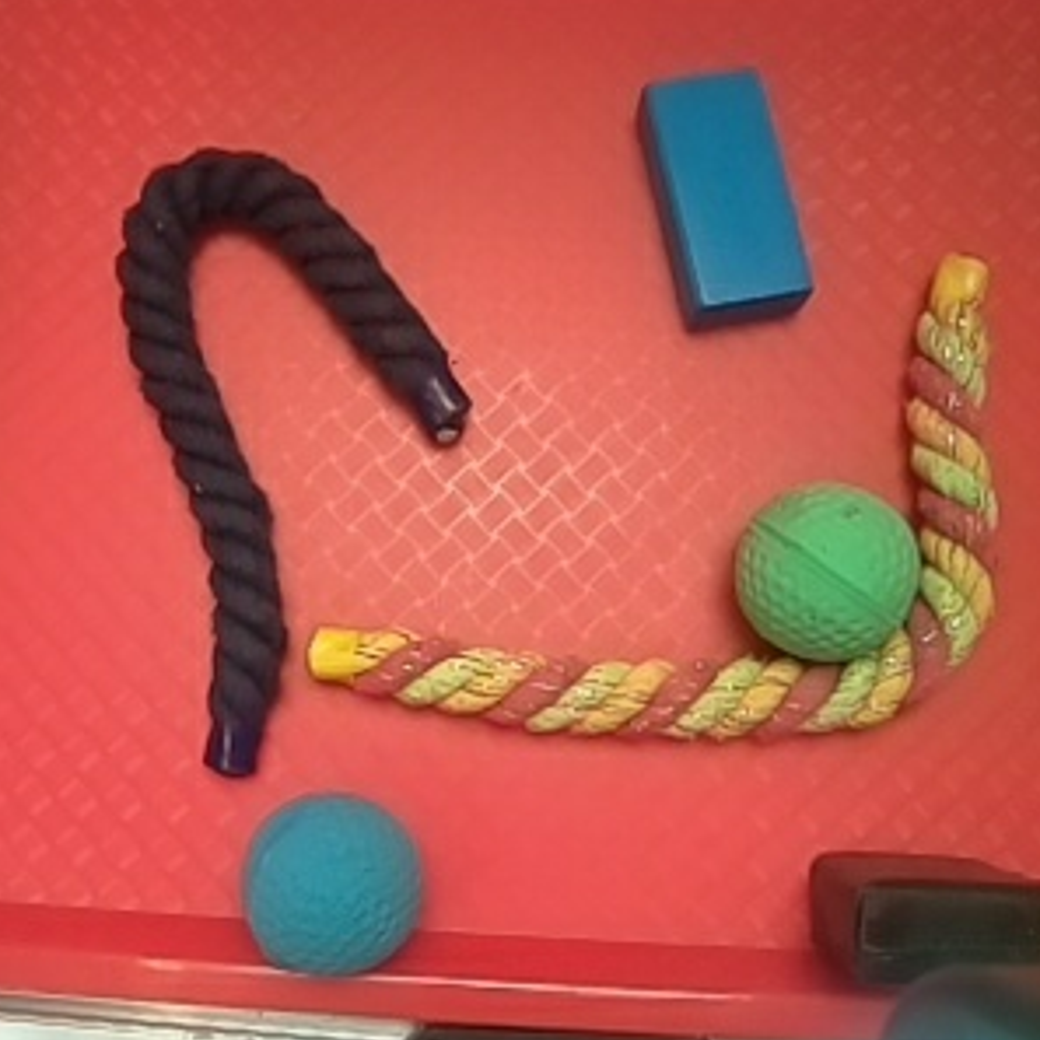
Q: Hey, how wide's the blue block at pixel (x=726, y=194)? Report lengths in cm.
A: 3.2 centimeters
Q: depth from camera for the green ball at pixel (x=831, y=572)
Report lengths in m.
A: 0.252 meters
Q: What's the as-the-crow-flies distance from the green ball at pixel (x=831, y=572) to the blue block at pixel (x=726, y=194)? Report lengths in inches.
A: 4.1 inches
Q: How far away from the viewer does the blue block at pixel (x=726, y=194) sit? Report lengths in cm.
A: 28.5 centimeters
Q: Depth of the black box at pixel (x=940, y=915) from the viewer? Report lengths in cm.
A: 24.0 centimeters
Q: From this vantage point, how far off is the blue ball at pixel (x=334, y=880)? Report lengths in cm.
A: 25.5 centimeters
